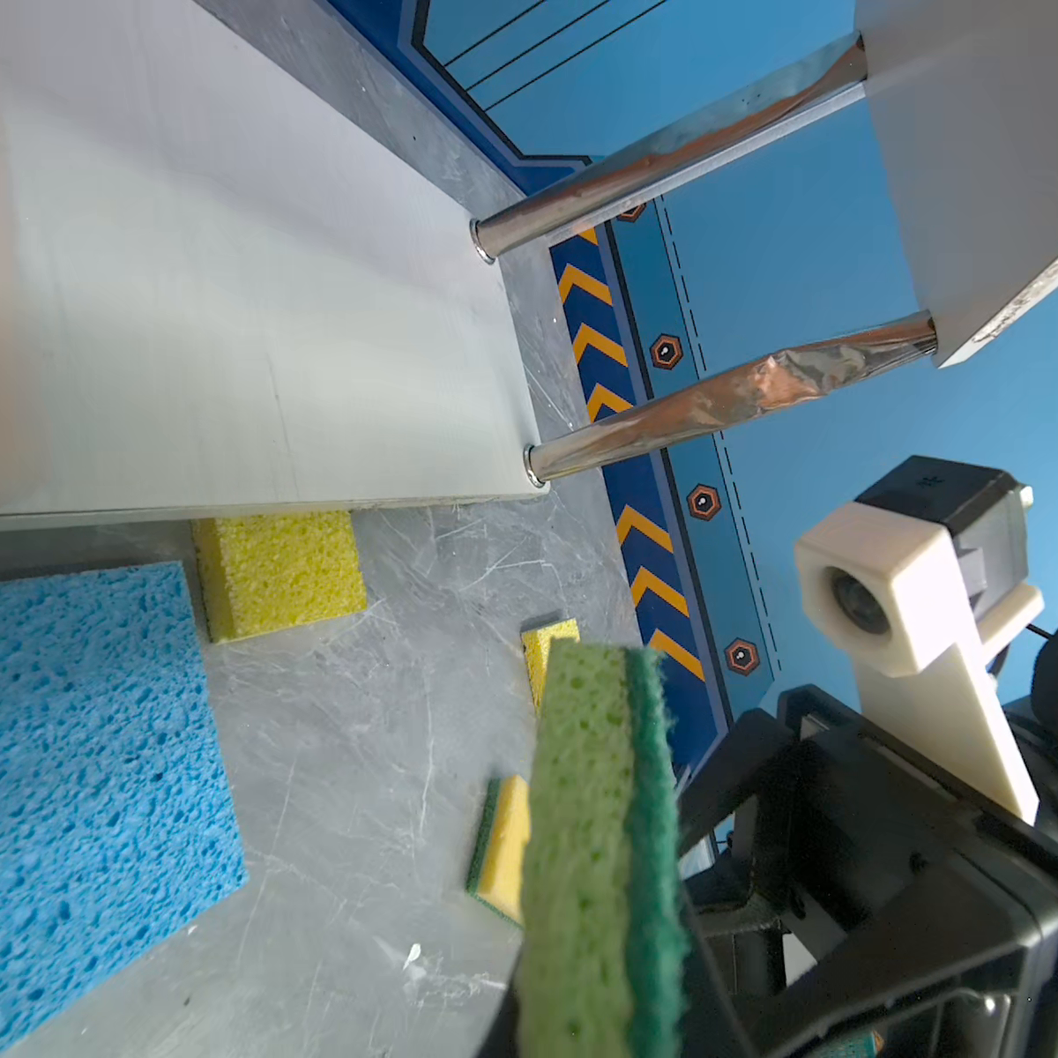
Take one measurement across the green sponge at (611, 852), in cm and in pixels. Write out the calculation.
Physical size ~ 1.9 cm
Endpoints: (527, 848), (675, 856)
Size in the image = sqrt((675 - 527)**2 + (856 - 848)**2) = 148 px
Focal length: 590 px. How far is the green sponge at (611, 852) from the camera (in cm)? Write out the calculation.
Distance = focal length * physical size / size in the image = 590 * 1.9 / 148 = 7.6 cm
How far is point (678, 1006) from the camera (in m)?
0.06
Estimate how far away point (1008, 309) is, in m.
0.22
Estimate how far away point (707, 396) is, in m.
0.38
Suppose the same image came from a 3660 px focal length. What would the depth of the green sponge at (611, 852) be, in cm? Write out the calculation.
Distance = focal length * physical size / size in the image = 3660 * 1.9 / 148 = 47.0 cm
